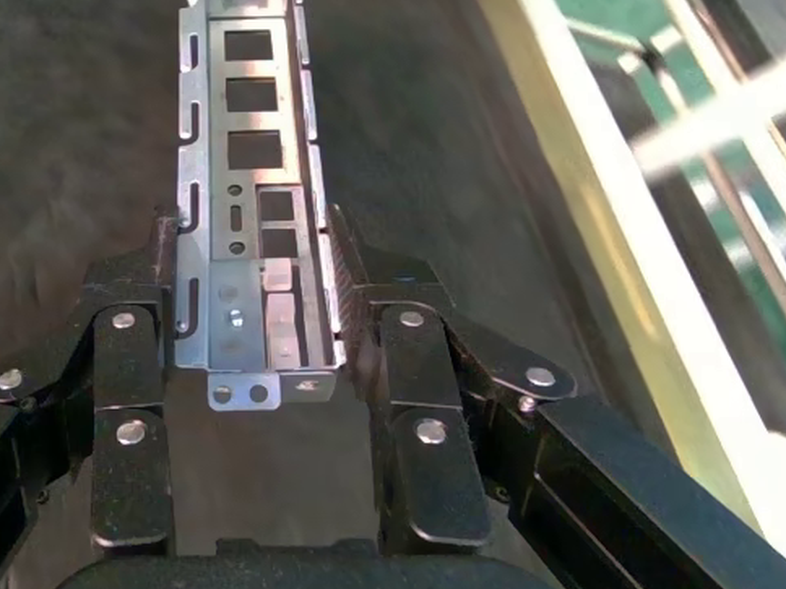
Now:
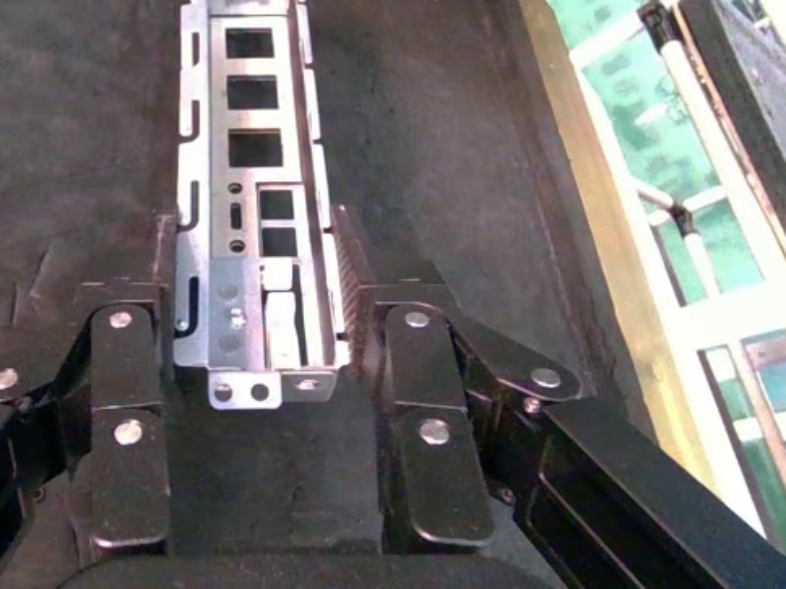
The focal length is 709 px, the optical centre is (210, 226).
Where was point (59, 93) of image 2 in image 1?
[48, 50]
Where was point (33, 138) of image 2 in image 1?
[37, 90]
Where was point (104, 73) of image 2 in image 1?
[80, 27]
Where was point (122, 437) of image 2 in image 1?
on the gripper
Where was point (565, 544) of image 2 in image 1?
on the gripper
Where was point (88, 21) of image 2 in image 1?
out of view
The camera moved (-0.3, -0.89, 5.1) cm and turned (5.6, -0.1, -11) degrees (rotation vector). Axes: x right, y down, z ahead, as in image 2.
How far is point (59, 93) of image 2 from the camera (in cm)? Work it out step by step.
In image 1: (48, 50)
Lens distortion: small
Without the rotation = (48, 50) rotated by (-5.6, 0.1, 11) degrees = (82, 95)
Disparity in x = 82 - 59 = 23 px
Pixels from centre = 82 - 210 = -128 px
Depth = (focal length × move right - pixels from centre × move ahead) / disparity = (709 × (-0.3) - (-128) × 5.1) / 23 = (-212.7 - (-652.8)) / 23 = 440.1 / 23 = 19.1 cm
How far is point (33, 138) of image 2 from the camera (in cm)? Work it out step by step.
In image 1: (37, 90)
Lens distortion: small
Without the rotation = (37, 90) rotated by (-5.6, 0.1, 11) degrees = (63, 131)
Disparity in x = 63 - 33 = 30 px
Pixels from centre = 63 - 210 = -147 px
Depth = (focal length × move right - pixels from centre × move ahead) / disparity = (709 × (-0.3) - (-147) × 5.1) / 30 = (-212.7 - (-749.7)) / 30 = 537 / 30 = 17.9 cm
